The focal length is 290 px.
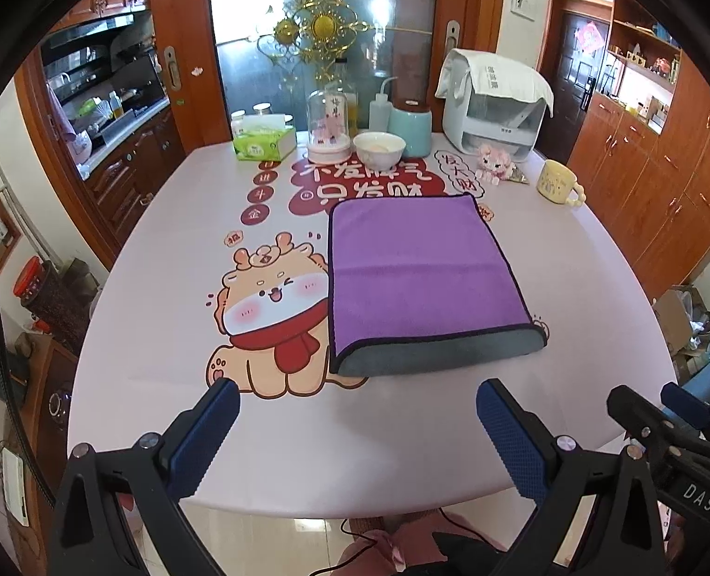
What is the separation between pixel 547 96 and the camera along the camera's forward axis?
1.571ft

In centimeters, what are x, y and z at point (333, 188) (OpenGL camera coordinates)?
(-4.3, 20.0, -55.0)

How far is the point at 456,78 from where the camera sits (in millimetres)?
556

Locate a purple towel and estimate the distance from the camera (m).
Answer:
(417,269), 0.415 m

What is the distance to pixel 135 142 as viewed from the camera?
45.70 inches

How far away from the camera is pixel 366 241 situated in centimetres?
44.9

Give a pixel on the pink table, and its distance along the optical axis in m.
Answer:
(171, 311), 0.370 m

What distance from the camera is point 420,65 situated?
62.3 centimetres

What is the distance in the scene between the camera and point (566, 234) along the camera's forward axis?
49.8cm

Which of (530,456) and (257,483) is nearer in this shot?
(530,456)

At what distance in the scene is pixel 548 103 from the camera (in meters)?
0.480

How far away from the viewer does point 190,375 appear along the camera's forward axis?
0.312 meters

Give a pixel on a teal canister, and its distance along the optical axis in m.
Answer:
(410,125), 0.565 m

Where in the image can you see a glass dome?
(329, 125)

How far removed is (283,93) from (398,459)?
89.9 cm

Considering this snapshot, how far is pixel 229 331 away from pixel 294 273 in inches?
4.97

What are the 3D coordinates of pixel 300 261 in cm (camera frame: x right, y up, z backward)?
(-8.2, 4.1, -42.8)

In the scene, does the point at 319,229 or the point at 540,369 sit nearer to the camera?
the point at 540,369

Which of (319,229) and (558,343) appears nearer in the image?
(558,343)

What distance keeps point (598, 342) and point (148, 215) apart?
0.940 meters

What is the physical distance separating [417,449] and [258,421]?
18.0 cm

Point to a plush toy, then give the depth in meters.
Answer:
(494, 163), 0.558 meters

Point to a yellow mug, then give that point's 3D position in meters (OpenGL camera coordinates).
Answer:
(559, 183), at (0.489, 0.257, -0.524)
